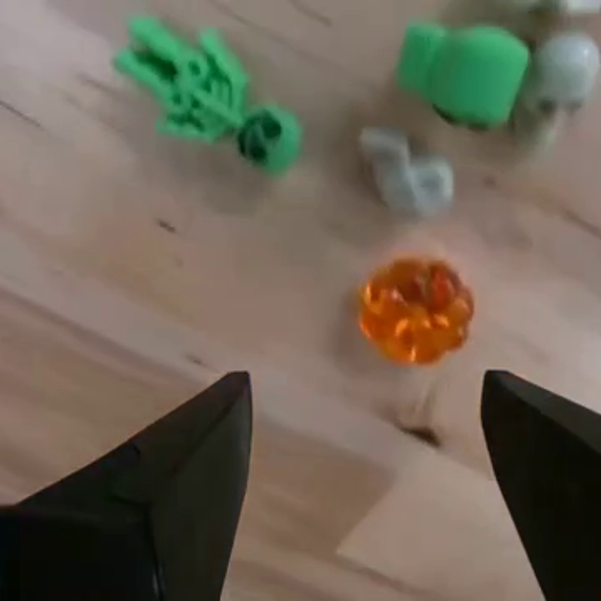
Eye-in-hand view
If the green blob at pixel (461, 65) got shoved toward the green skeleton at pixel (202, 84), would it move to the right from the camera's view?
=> no
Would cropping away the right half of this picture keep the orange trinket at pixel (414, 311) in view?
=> no
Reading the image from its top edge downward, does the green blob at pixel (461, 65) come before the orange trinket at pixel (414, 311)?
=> yes
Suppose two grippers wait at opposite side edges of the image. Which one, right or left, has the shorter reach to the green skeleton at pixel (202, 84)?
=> left
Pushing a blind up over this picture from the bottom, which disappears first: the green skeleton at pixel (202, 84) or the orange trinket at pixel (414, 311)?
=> the orange trinket
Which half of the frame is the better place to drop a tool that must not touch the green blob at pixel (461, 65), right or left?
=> left
